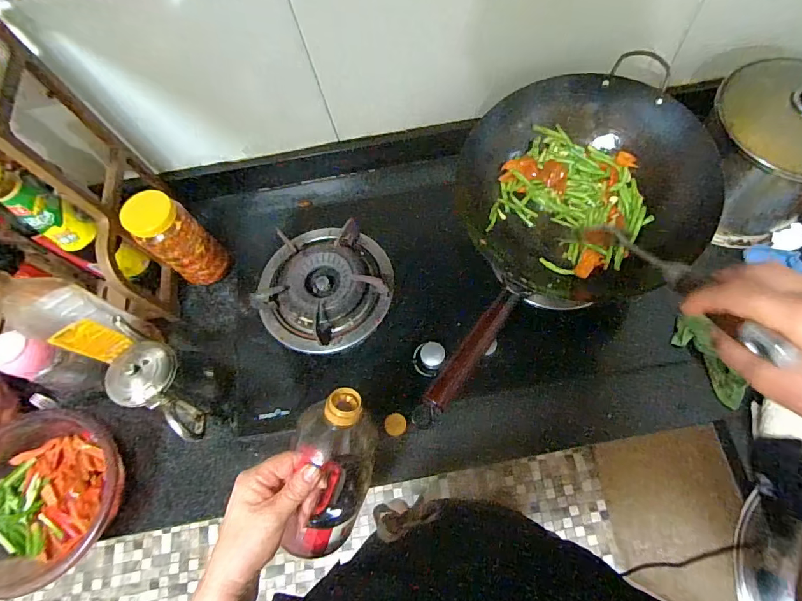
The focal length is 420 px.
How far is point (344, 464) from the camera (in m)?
0.408
